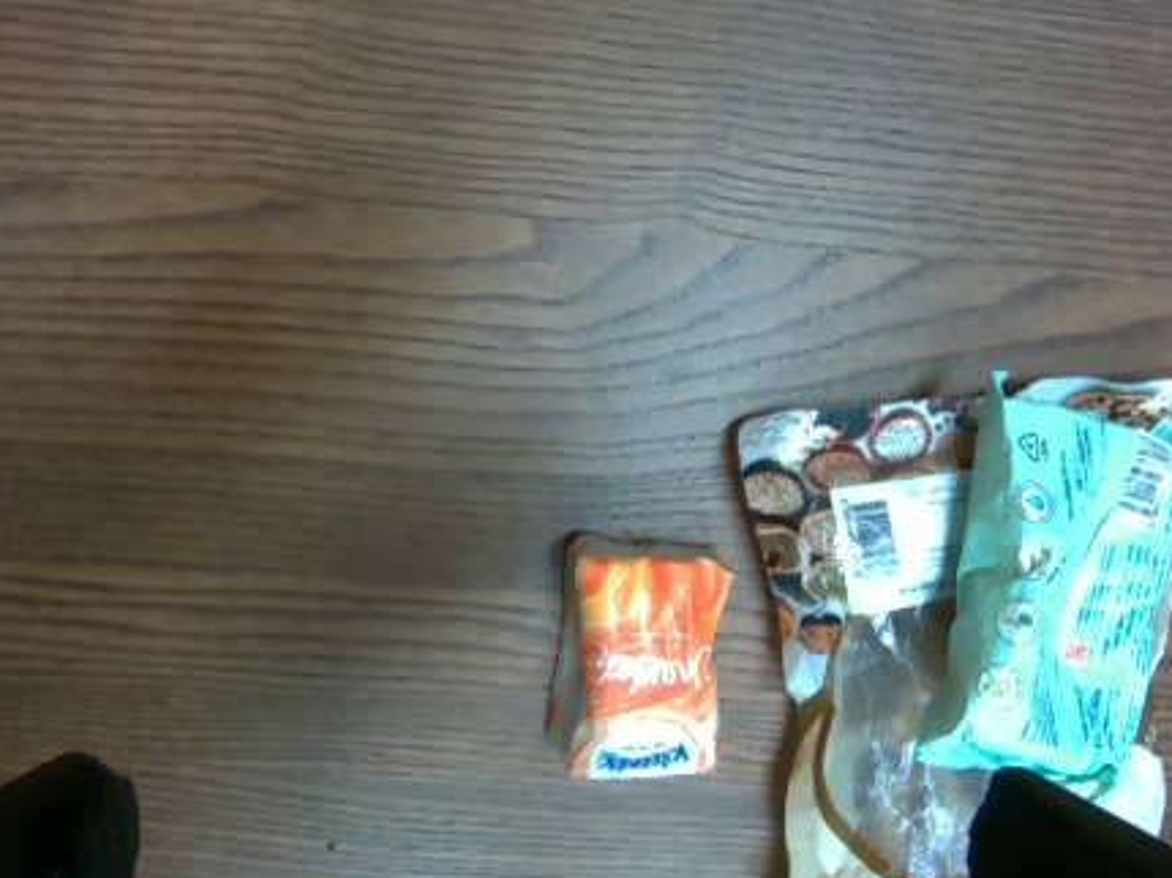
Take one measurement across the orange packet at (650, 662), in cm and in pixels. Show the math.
Real size ≈ 4.8 cm
Endpoints: (560, 655), (712, 668)
Size in the image = √((712 − 560)² + (668 − 655)²) = 153 px
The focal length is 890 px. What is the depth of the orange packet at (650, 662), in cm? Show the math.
Distance from the camera = focal length × real size / size in the image = 890 × 4.8 / 153 = 27.9 cm
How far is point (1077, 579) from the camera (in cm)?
25.9
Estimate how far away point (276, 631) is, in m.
0.30
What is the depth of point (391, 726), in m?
0.30
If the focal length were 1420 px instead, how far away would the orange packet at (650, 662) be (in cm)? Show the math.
Distance from the camera = focal length × real size / size in the image = 1420 × 4.8 / 153 = 44.5 cm
